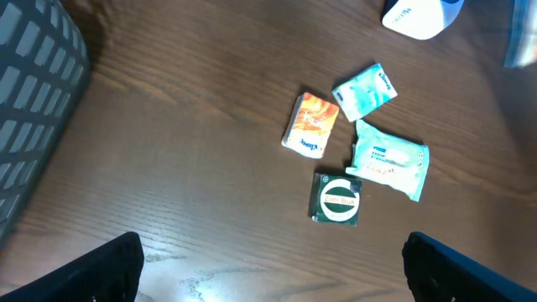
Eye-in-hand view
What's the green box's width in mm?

About 66 mm.

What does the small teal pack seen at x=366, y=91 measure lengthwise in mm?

Best guess, 77 mm.

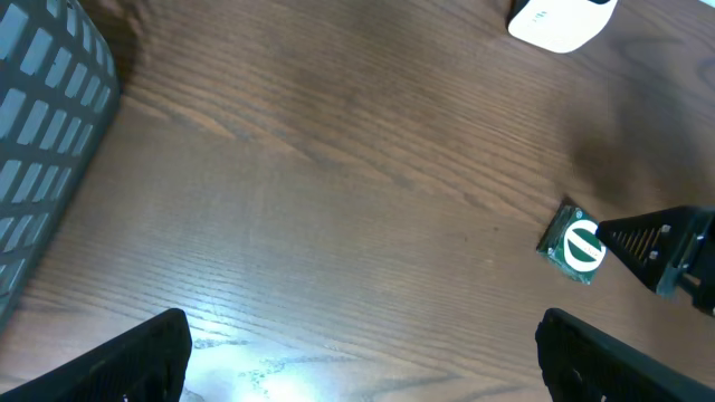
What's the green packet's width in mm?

About 66 mm.

